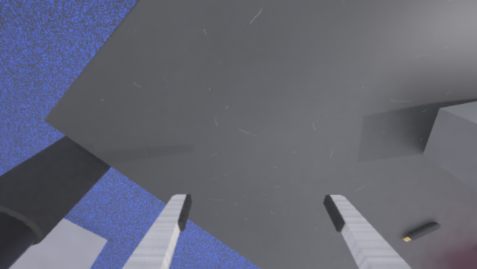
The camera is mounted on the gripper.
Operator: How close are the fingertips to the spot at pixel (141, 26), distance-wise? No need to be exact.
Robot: The separation between the fingertips and the spot at pixel (141, 26) measures 13 cm.
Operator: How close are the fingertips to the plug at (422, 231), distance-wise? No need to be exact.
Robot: The separation between the fingertips and the plug at (422, 231) measures 26 cm.
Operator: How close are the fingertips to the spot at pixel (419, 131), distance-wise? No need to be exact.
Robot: The separation between the fingertips and the spot at pixel (419, 131) measures 16 cm.
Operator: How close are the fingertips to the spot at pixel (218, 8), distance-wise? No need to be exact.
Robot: The separation between the fingertips and the spot at pixel (218, 8) measures 12 cm.
